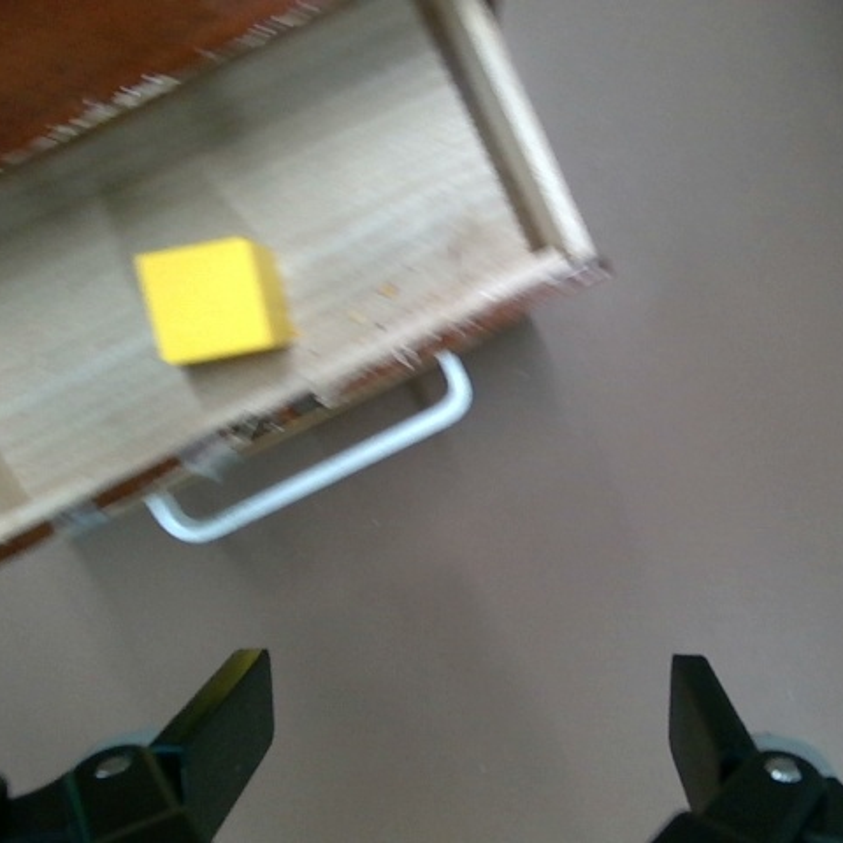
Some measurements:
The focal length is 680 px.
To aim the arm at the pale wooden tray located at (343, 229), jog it 8 centimetres left and 14 centimetres up.
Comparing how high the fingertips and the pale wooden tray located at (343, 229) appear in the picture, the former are lower.
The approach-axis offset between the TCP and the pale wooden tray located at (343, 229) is 20 centimetres.
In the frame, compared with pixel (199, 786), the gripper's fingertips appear higher.
